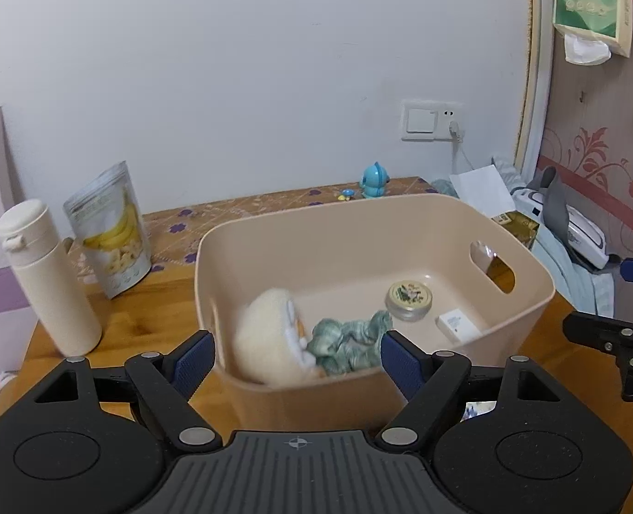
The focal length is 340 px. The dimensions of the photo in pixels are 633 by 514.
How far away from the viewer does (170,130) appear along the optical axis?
54.0 cm

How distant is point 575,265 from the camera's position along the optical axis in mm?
547

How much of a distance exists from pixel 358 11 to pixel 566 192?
0.666 metres

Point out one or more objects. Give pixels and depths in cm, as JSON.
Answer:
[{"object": "small white box", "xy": [457, 326], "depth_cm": 35.4}, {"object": "white bottle", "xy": [48, 275], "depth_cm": 26.2}, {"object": "cream plush toy", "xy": [264, 335], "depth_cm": 29.5}, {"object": "blue figurine", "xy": [375, 181], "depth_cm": 61.8}, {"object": "banana snack bag", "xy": [113, 233], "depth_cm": 39.3}, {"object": "beige plastic bin", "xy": [392, 214], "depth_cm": 39.1}]

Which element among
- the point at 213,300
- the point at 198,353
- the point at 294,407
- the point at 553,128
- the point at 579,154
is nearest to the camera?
the point at 198,353

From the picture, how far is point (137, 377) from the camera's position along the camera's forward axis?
0.080 meters

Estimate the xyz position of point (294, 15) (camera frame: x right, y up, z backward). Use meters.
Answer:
(-0.033, 0.422, -0.492)

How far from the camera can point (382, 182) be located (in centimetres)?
61.8

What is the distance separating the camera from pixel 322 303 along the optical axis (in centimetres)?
40.3

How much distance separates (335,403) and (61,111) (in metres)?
0.626

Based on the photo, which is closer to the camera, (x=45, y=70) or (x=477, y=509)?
(x=477, y=509)

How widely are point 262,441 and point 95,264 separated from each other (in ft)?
1.388

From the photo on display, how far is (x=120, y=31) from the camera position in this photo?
0.409m

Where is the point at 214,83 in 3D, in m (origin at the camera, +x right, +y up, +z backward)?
(-0.173, 0.301, -0.522)

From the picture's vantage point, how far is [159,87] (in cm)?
49.2

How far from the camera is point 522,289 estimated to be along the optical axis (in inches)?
11.84

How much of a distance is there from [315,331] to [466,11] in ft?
2.410

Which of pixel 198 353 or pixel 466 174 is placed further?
pixel 466 174
